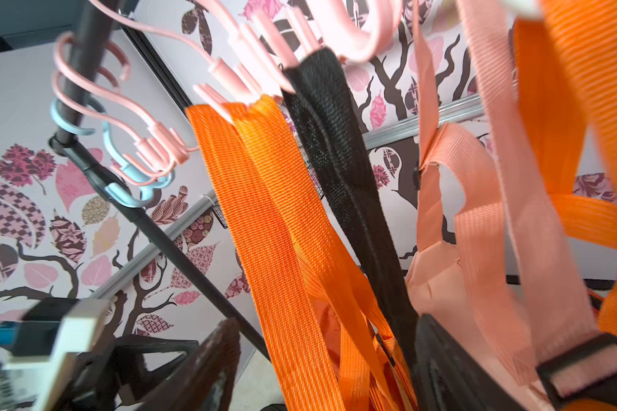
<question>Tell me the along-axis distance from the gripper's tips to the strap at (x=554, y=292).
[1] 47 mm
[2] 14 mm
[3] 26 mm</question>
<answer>[3]</answer>
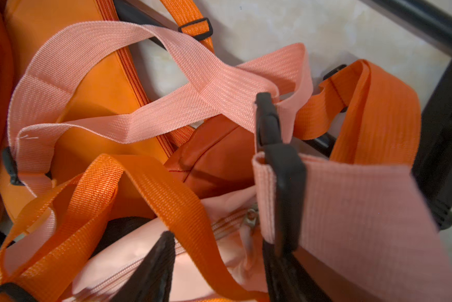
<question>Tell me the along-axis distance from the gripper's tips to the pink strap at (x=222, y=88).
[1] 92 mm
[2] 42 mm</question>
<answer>[1]</answer>
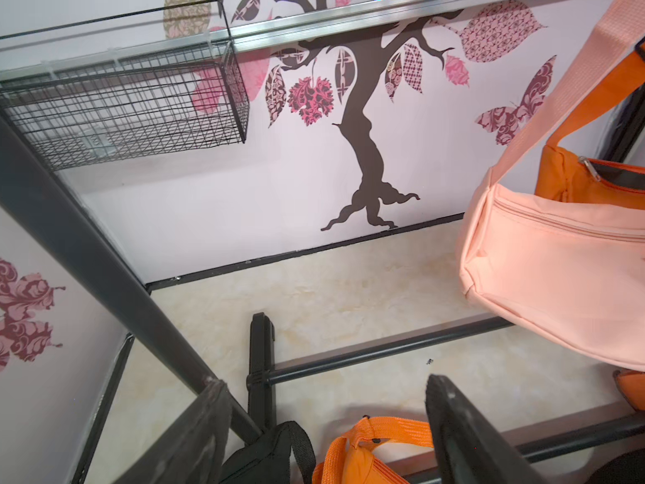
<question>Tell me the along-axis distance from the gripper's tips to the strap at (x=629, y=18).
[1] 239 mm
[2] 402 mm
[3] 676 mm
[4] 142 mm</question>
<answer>[4]</answer>
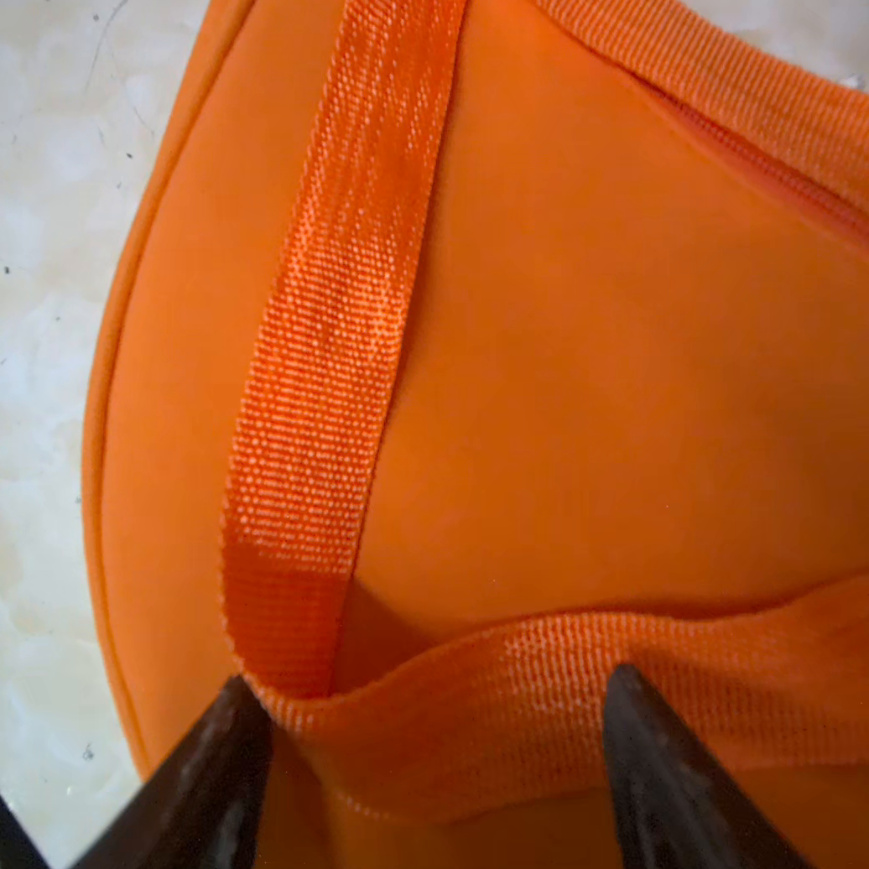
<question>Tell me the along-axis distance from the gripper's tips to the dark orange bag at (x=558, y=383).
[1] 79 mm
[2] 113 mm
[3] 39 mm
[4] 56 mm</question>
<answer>[3]</answer>
